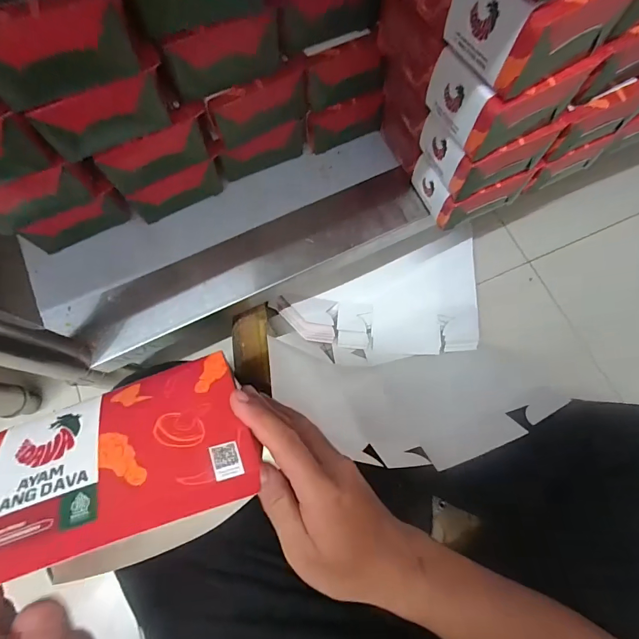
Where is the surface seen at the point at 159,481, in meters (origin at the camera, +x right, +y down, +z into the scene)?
(-0.100, 0.101, 0.241)

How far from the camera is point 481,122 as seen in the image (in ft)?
1.119

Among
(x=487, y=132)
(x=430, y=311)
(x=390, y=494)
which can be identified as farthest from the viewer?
(x=430, y=311)

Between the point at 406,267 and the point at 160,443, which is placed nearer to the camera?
the point at 160,443

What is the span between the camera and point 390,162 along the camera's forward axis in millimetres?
539

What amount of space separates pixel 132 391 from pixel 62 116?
0.824 feet

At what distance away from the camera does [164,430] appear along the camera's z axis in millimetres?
266

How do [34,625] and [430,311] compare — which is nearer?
[34,625]

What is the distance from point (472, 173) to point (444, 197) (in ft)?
0.216

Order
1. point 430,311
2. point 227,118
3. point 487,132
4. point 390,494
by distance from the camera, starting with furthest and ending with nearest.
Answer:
point 430,311
point 390,494
point 227,118
point 487,132

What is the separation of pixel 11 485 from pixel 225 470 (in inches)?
5.06

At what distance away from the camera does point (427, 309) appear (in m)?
0.642

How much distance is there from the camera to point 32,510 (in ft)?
0.729

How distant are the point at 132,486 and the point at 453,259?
0.573m

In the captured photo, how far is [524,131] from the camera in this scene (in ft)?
1.252

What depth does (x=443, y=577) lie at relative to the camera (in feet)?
0.947

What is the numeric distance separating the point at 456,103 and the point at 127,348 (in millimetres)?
441

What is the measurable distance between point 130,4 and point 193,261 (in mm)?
265

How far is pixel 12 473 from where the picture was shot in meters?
0.244

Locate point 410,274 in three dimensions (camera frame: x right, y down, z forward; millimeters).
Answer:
(156, -78, 663)

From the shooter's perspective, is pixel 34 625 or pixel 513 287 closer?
pixel 34 625

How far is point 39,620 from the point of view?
222 mm

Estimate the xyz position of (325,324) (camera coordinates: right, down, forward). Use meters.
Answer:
(0.010, 0.008, 0.636)
